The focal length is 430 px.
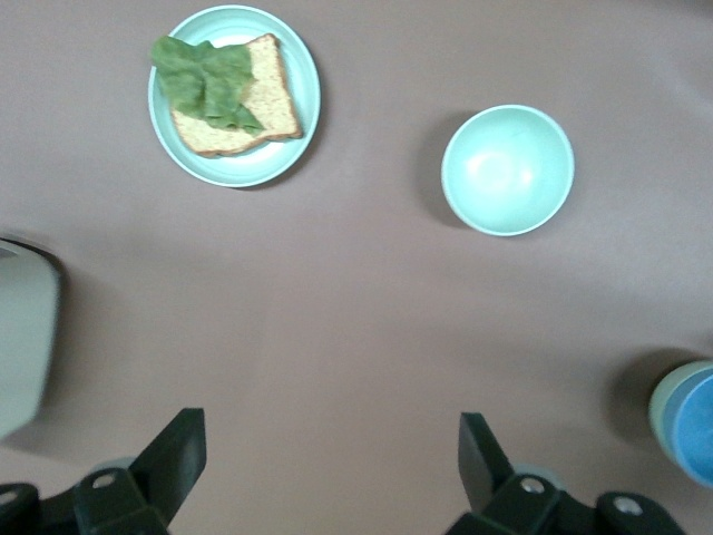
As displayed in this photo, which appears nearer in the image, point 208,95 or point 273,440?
point 208,95

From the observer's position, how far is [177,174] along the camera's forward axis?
1.749ft

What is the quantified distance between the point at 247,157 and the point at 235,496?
1.490 ft

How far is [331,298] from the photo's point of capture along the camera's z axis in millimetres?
541

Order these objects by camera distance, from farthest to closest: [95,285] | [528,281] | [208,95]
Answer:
[95,285] → [528,281] → [208,95]

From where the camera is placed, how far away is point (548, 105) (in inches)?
19.31

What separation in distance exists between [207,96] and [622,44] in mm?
464

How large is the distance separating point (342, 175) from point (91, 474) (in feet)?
1.470

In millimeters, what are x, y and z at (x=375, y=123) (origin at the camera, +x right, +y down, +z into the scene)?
(19, -175, 507)

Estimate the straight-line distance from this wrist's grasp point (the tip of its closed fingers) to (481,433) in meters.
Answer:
0.059

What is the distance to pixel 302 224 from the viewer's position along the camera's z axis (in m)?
0.532

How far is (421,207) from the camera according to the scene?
51.8cm

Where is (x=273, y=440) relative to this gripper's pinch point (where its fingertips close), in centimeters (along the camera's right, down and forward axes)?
(-10.5, 16.3, 41.1)

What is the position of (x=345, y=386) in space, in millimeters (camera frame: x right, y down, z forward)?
(-18, 146, 556)

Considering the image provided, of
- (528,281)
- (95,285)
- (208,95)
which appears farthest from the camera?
(95,285)

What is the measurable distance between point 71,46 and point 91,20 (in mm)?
40

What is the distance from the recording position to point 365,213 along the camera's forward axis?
20.63 inches

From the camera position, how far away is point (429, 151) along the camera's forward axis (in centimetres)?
50.8

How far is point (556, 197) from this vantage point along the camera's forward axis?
0.459 metres

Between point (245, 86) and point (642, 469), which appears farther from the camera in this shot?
point (642, 469)

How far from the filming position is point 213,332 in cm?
56.0

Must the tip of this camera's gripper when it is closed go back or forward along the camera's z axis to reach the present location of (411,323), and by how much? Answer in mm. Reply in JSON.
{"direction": "forward", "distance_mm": 374}

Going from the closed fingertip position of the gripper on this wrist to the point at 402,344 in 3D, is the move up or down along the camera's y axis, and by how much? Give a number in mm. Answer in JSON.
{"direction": "down", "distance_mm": 29}

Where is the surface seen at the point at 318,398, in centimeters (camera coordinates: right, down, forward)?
(-5.5, 16.4, 56.1)

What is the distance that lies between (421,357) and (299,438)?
197mm

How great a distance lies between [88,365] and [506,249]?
0.568 m

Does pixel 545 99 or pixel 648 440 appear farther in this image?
pixel 648 440
